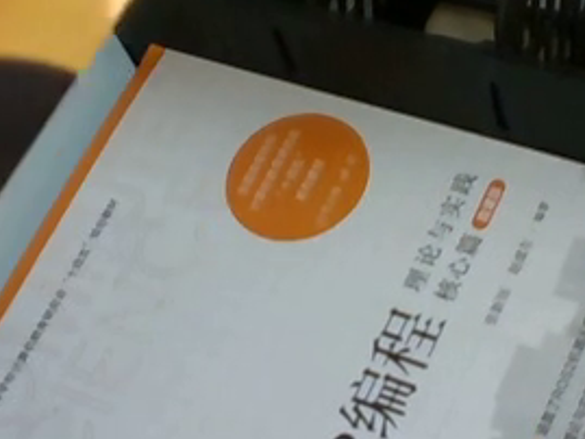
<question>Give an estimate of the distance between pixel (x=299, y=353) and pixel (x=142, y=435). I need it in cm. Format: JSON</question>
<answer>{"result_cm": 5.7}</answer>
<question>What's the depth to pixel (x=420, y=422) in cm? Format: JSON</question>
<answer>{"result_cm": 39.9}</answer>
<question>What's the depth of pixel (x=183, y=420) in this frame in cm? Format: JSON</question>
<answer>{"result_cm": 42.3}</answer>
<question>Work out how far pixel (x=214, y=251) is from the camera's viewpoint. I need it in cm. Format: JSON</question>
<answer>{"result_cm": 45.3}</answer>
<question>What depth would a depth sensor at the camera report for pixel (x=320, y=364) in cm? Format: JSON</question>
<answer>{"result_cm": 41.9}</answer>
